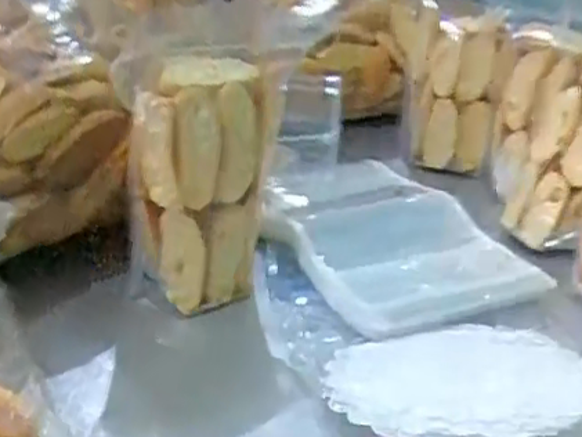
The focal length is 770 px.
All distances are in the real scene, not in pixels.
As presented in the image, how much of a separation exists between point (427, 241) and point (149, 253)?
27.7cm

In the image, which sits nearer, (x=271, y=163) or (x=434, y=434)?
(x=434, y=434)

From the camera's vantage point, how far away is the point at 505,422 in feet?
1.73

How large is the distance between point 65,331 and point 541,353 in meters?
0.38

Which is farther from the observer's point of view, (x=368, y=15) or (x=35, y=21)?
(x=368, y=15)

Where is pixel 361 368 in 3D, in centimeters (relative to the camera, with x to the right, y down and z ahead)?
(5.4, 11.4, 59.1)

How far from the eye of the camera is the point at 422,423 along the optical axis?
0.53 meters

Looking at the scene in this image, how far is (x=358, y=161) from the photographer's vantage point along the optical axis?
3.006 ft

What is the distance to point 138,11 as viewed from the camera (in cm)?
106.2

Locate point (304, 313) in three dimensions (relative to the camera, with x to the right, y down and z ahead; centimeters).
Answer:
(1.2, 8.4, 68.9)

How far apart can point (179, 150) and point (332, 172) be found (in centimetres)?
33.8

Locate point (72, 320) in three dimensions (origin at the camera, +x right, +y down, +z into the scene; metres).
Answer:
(-0.175, 0.082, 0.613)

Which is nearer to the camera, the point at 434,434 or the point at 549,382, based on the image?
the point at 434,434

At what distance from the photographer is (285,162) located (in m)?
0.86

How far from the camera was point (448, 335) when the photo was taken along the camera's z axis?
0.64 m

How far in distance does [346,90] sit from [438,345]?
574 mm

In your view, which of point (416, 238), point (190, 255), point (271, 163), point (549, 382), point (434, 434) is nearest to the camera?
point (434, 434)

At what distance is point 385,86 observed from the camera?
1098mm

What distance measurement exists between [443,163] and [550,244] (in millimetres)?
267

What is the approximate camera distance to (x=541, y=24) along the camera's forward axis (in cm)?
91.0

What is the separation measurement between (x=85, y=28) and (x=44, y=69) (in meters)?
0.10

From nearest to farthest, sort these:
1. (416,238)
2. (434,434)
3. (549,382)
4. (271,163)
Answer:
(434,434)
(549,382)
(416,238)
(271,163)

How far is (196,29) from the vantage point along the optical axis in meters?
1.06
